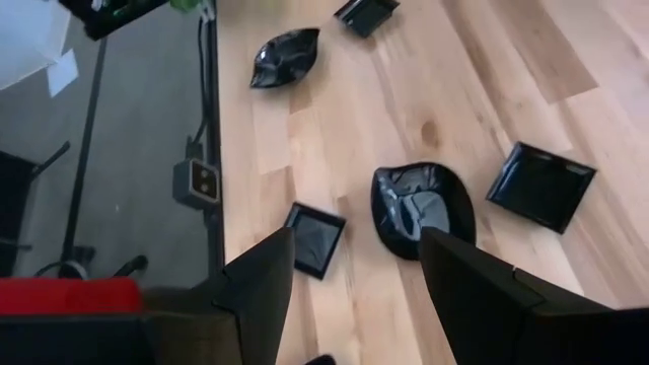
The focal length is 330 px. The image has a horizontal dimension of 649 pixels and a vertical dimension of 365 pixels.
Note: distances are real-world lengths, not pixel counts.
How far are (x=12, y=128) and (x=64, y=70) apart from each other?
22.31 inches

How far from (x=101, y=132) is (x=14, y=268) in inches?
35.25

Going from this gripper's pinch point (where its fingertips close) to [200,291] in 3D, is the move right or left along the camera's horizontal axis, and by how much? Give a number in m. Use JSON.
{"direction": "left", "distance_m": 0.036}

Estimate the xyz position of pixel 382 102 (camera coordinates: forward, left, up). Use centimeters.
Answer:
(37.1, -5.9, 9.0)

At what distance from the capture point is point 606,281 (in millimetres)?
246

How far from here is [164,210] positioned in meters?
1.601

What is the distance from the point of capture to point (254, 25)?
49.9cm

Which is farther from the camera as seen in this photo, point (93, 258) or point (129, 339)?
point (93, 258)

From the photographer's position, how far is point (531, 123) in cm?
30.7

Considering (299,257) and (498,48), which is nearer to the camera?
(299,257)

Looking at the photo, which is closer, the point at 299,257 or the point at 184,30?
the point at 299,257

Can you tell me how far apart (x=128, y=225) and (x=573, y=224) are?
73.12 inches

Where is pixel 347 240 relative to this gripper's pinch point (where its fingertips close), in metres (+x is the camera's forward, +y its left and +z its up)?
(0.217, -0.006, -0.039)

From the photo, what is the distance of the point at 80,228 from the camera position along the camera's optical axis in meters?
1.770

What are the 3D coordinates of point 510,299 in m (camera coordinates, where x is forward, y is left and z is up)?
(0.061, -0.034, -0.022)

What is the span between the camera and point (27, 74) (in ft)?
8.742

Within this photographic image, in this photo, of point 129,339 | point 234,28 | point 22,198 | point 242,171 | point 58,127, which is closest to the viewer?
point 129,339

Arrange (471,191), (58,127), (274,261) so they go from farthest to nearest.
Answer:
(58,127)
(471,191)
(274,261)

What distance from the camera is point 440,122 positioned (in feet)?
1.110

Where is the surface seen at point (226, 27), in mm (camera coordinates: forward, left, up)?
(520, 166, 247)

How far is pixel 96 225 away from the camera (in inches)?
68.20

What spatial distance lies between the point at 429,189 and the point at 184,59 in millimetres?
2110

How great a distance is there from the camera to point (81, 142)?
2.059 metres

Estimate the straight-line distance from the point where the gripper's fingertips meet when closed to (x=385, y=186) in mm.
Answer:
197

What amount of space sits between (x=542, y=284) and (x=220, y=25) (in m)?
0.582

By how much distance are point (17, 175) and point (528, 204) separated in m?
2.771

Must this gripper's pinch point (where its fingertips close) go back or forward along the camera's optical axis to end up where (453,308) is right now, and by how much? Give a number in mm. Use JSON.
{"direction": "back", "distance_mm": 26}
